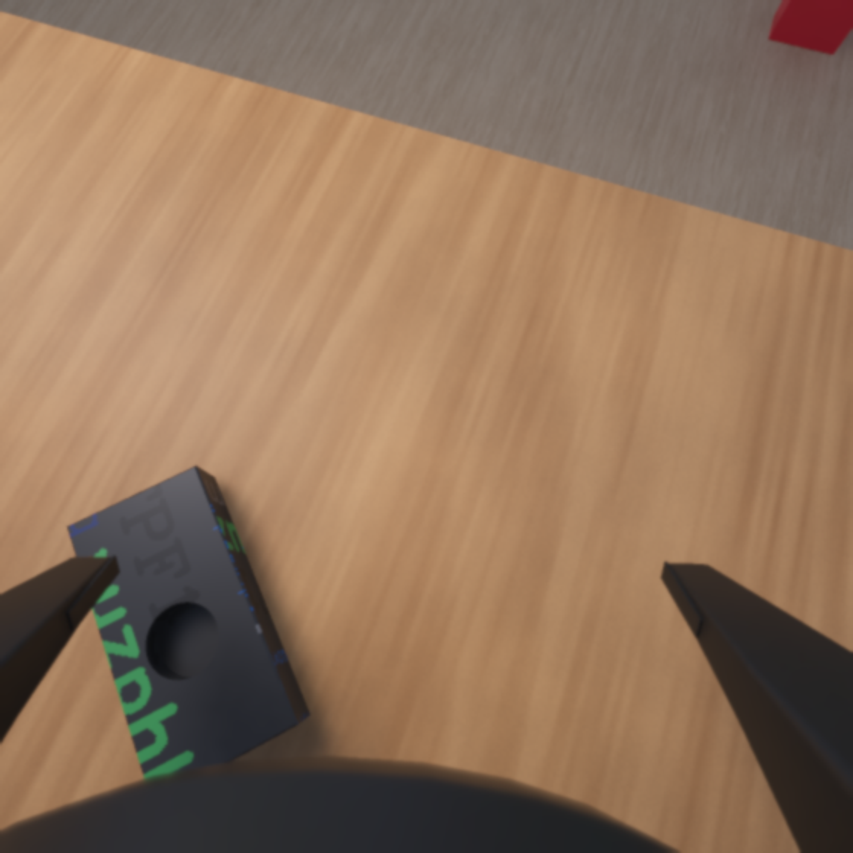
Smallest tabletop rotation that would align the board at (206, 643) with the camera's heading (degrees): 25
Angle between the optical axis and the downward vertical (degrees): 18
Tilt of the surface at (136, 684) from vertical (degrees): 90
